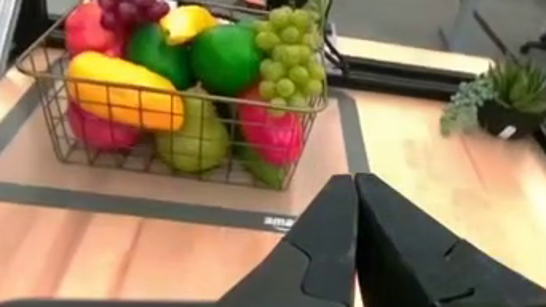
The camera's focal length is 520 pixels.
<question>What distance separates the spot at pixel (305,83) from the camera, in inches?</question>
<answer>19.3 inches</answer>
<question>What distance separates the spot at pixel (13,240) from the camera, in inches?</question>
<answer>18.1 inches</answer>
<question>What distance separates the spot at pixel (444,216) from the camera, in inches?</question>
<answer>21.8 inches</answer>
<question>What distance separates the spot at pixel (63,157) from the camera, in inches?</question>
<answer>21.7 inches</answer>
